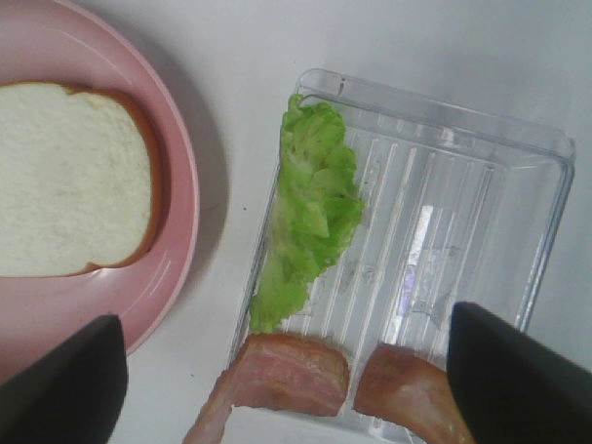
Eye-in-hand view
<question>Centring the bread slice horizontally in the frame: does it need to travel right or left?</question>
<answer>right</answer>
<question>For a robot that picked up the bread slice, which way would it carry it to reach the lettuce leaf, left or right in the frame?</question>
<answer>right</answer>
